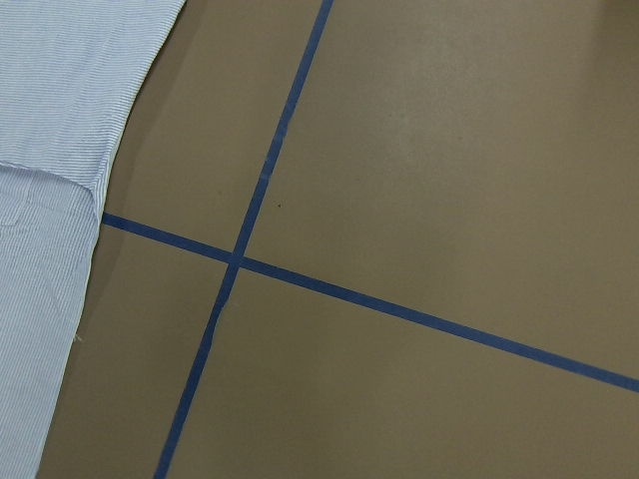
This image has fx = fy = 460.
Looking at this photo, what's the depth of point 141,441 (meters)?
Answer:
0.379 meters
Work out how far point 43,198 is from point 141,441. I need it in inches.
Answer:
8.9 inches
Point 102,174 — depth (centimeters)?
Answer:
40.4 centimeters
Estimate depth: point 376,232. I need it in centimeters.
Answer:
40.5 centimeters
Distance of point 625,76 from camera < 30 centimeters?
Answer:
no
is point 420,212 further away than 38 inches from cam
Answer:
no
